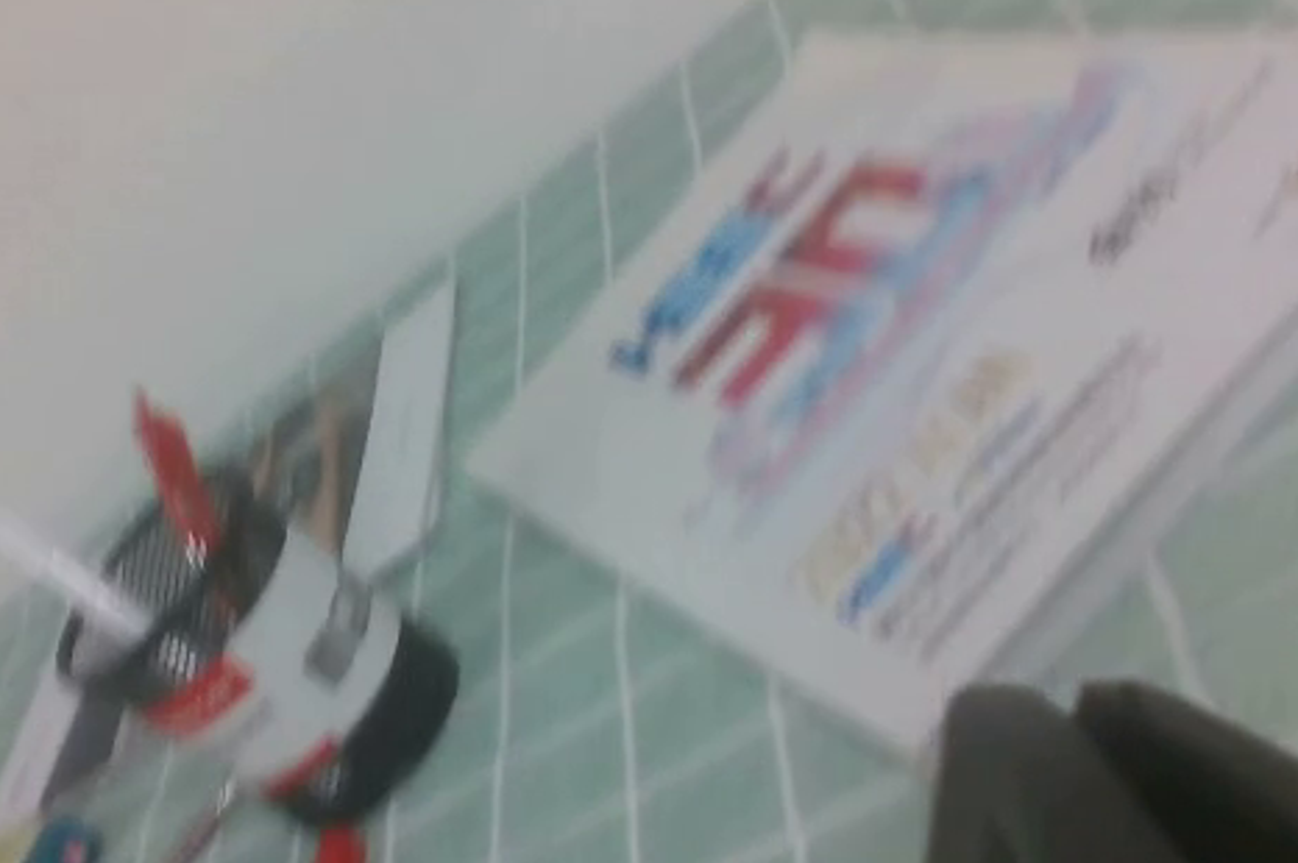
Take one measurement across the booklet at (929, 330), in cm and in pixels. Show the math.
True span ~ 20.6 cm
Edge pixels: (694, 615), (1172, 37)
Span in the image = sqrt((1172 - 694)**2 + (615 - 37)**2) = 750 px
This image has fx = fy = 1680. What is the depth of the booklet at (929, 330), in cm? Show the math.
Depth = focal length * true span / span in the image = 1680 * 20.6 / 750 = 46.1 cm
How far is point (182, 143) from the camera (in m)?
0.812
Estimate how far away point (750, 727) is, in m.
0.424
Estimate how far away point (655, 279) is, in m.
0.608
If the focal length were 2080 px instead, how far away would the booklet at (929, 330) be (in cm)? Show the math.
Depth = focal length * true span / span in the image = 2080 * 20.6 / 750 = 57.1 cm
